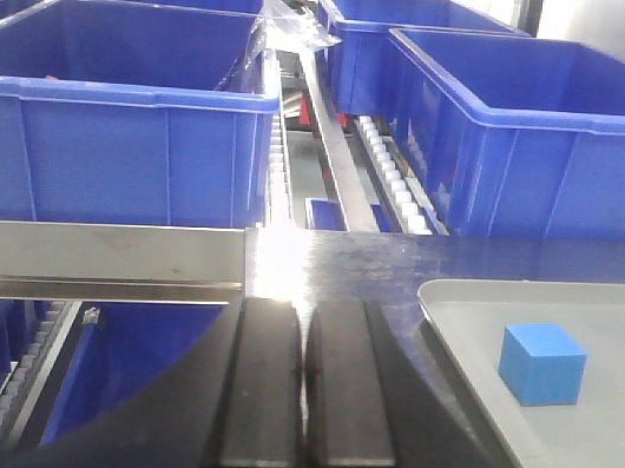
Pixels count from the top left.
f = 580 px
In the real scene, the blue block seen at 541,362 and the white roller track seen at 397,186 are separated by 464 millimetres, point to point.
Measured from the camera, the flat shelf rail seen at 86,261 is 618 millimetres away.
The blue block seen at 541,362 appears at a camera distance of 358 millimetres.
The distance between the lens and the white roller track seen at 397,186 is 800 millimetres.
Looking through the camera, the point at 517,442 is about 348 millimetres away.
